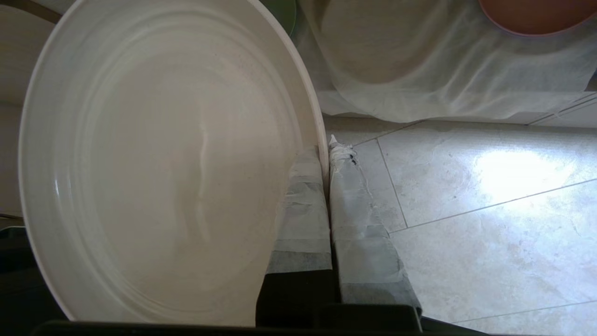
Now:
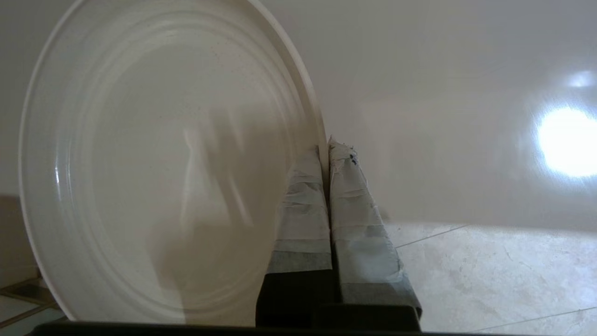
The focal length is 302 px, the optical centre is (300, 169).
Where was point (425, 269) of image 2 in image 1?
[480, 242]
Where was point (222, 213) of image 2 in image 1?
out of view
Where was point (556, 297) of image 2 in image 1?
out of view
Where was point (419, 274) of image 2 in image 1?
[474, 247]
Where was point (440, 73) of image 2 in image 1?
out of view
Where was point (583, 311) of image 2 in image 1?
out of view
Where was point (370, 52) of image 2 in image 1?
out of view
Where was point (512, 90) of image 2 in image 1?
out of view
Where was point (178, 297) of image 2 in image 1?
out of view
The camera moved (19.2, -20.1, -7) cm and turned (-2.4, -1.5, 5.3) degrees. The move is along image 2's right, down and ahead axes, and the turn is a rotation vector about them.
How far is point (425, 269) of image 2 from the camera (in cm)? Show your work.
Same point in image 1: (480, 242)
Lens distortion: small
With the camera's turn undone = (480, 242) rotated by (2.4, 1.5, -5.3) degrees = (495, 212)
Parallax in x = 495 - 425 = 70 px
Pixels from centre = 495 - 300 = 195 px
Depth = (focal length * move right - pixels from centre * move ahead) / parallax = (302 * 19.2 - 195 * (-7)) / 70 = (5798.4 - (-1365)) / 70 = 7163.4 / 70 = 102.3 cm
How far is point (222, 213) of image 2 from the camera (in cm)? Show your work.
Same point in image 1: out of view, so can't triangulate
Depth ~ 17.8 cm
